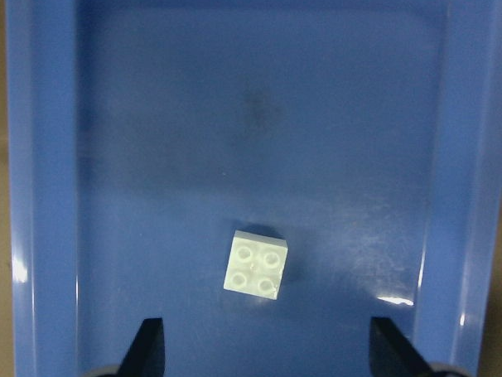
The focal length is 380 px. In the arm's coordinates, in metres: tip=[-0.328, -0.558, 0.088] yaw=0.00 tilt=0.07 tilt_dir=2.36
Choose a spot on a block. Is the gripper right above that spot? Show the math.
Block: at (258, 257)
Where the gripper would land: (266, 279)
Gap right in the picture ≈ -0.005 m
Gap up in the picture ≈ 0.013 m
Picture right, in the arm's axes = (cos(yaw), sin(yaw)) = (cos(0.00), sin(0.00)) = (1.000, 0.000)
Picture up, in the arm's axes = (-sin(yaw), cos(yaw)) = (0.000, 1.000)
Move = gap right × picture right + gap up × picture up = -0.005 × (1.000, 0.000) + 0.013 × (0.000, 1.000) = (-0.005, 0.013) m
Goal = tip + move = (-0.328, -0.558) + (-0.005, 0.013) = (-0.333, -0.545) m
Distance to move = √((-0.005)² + 0.013²) = 0.014 m
Lined up (within 0.02 m)? 0.014 < 0.02, so yes
